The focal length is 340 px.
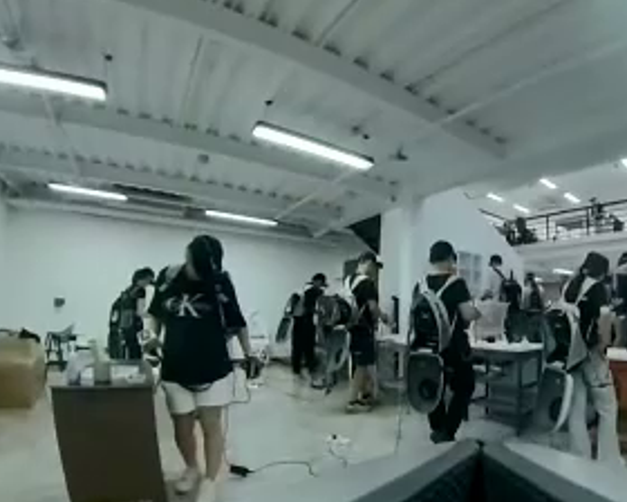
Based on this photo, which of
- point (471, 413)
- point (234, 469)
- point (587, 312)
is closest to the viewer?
point (587, 312)

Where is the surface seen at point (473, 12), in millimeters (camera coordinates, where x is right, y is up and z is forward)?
(810, 1477, 1666)

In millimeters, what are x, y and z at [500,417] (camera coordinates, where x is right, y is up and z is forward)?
(1569, -1548, 2503)

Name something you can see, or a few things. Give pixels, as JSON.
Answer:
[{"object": "brown cabinet", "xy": [110, 444]}]

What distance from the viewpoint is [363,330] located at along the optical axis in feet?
12.00

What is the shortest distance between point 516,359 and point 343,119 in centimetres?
271.2

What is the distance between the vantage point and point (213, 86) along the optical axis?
2.93 meters

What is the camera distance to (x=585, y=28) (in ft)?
4.68

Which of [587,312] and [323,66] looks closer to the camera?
[587,312]

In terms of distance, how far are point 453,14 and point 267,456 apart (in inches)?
125.92

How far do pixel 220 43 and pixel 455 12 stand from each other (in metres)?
1.61

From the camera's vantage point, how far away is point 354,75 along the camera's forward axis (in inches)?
93.24

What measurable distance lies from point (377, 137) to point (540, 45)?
6.288 ft

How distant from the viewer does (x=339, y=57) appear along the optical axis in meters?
2.33

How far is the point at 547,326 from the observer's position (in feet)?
5.53

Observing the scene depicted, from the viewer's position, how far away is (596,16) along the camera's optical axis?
1316 millimetres

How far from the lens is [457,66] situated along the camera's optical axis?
2165 mm

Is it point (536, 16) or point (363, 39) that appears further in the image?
point (363, 39)
